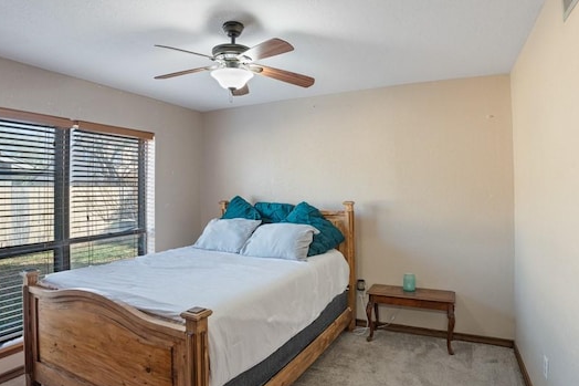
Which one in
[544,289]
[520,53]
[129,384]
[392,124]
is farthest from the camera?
[392,124]

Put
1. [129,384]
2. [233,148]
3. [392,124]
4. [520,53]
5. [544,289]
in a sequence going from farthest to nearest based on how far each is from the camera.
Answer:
[233,148]
[392,124]
[520,53]
[544,289]
[129,384]

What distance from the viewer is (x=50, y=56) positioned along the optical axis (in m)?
2.69

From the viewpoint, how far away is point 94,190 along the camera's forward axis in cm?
341

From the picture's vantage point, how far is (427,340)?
3219 millimetres

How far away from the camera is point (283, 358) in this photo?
2.21 metres

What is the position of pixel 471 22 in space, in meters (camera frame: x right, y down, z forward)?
(1.11, -1.03, 2.21)

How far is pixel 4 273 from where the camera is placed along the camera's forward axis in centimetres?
272

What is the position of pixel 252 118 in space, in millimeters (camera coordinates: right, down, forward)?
(-444, -880, 4275)

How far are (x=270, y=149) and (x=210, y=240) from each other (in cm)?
129

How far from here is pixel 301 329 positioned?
2423mm

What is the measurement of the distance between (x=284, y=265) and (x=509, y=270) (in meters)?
1.99

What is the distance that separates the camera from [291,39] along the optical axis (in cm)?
243

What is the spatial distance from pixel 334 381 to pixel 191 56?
104 inches

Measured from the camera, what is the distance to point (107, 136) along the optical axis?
3549 millimetres

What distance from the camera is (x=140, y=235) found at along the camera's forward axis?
387 cm

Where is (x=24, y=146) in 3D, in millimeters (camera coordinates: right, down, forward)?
(-2139, -371, 2867)

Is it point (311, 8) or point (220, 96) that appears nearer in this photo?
point (311, 8)

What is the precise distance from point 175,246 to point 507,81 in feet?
12.4

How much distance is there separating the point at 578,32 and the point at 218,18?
5.84 feet

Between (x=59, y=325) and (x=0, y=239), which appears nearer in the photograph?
(x=59, y=325)

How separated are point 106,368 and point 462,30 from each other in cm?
291
